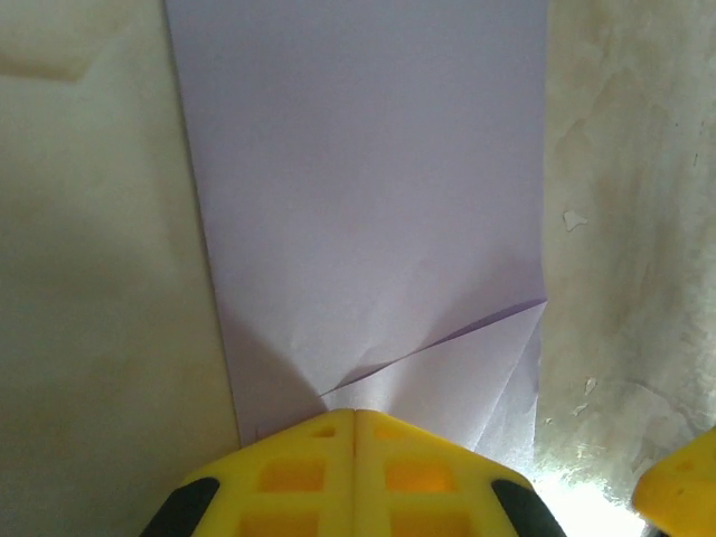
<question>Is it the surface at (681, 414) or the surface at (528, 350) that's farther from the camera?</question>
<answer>The surface at (681, 414)</answer>
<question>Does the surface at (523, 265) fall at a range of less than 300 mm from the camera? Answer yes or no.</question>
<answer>Yes</answer>
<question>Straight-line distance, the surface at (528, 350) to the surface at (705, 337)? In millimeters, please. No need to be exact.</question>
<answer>Around 206 mm</answer>
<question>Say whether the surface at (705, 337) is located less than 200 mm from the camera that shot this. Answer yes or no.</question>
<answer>No</answer>
